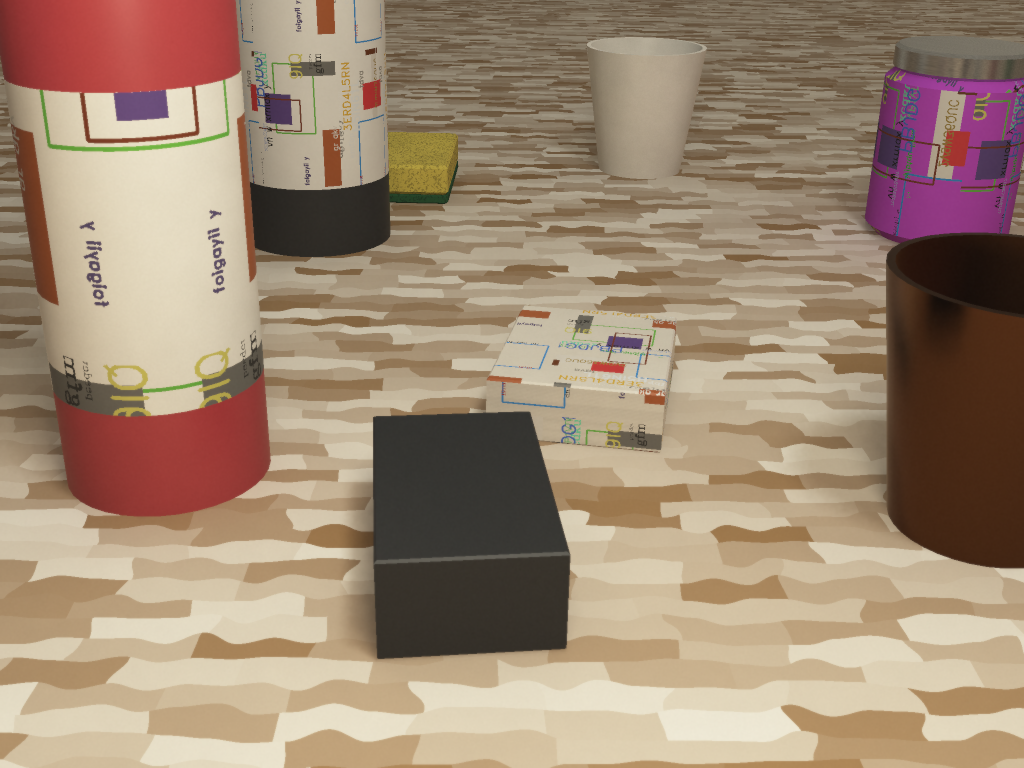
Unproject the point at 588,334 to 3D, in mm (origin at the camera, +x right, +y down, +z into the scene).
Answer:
(34, -22, 522)

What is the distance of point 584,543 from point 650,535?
24 millimetres

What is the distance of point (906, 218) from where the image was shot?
72.3 cm

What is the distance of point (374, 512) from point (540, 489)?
53 mm

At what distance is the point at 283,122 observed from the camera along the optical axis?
663 millimetres

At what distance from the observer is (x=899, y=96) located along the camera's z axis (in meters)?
0.71

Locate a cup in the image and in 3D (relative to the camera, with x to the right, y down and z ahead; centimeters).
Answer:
(643, 103), at (9.3, -19.8, 84.0)

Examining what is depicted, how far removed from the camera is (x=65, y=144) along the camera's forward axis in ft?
1.22

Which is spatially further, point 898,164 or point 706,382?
point 898,164

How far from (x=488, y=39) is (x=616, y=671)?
1.24 metres

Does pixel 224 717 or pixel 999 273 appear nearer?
pixel 224 717

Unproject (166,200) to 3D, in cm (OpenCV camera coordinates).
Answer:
(-11.1, -5.9, 38.4)

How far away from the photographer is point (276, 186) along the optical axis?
0.68m

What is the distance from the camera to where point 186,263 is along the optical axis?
0.40 m

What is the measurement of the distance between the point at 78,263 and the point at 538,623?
0.620 ft

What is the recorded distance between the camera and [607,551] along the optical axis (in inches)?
16.16

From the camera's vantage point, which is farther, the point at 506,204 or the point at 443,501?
the point at 506,204

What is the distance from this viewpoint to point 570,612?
37.8 cm
